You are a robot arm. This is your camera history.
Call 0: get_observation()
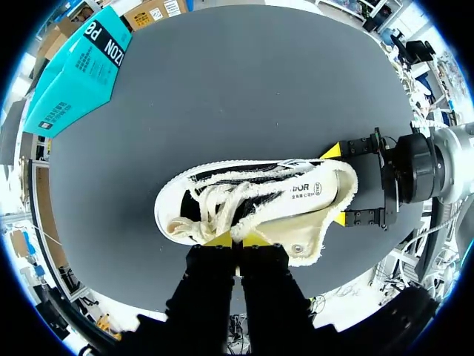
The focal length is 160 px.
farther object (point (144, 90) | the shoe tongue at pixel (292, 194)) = Point (144, 90)
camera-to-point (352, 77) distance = 22 cm
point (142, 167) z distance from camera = 21 cm
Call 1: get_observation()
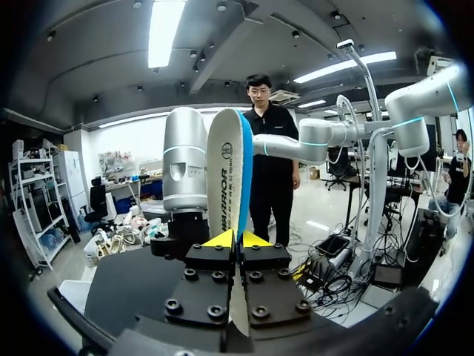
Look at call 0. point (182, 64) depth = 21 cm
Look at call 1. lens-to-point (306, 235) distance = 177 cm
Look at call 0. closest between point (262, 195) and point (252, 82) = Point (262, 195)
